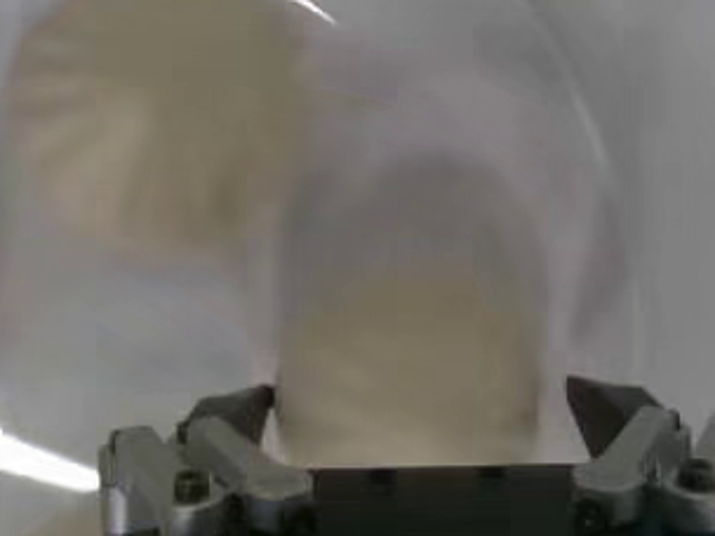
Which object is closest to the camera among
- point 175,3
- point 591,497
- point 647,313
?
point 591,497

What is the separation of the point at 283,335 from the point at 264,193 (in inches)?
1.76

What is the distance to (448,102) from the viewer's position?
0.242 m

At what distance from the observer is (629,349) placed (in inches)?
10.09

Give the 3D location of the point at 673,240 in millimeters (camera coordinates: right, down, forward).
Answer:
(110, -9, 261)

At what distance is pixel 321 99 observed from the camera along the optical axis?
0.238m

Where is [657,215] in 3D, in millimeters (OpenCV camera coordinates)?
(104, -18, 260)

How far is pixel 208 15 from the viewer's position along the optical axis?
229mm

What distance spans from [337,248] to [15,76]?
0.106 metres

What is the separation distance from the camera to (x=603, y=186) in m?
0.252

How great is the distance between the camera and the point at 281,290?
0.801ft

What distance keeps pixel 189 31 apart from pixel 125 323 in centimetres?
9.0

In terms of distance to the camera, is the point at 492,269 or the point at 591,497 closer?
the point at 591,497

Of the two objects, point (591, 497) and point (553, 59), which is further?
point (553, 59)

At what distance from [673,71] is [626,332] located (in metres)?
0.093

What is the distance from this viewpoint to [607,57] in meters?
0.256

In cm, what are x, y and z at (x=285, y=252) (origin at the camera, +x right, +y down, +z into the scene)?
(-2.2, -0.5, 24.3)

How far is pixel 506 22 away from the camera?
0.777 feet

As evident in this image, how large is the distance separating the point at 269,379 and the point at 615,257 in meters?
0.121

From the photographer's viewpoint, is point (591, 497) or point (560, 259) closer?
point (591, 497)

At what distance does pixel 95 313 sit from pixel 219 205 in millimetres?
50

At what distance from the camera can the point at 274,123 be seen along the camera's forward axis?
0.234 metres

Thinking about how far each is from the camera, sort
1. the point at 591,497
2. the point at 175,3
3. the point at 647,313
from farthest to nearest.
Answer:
the point at 647,313, the point at 175,3, the point at 591,497
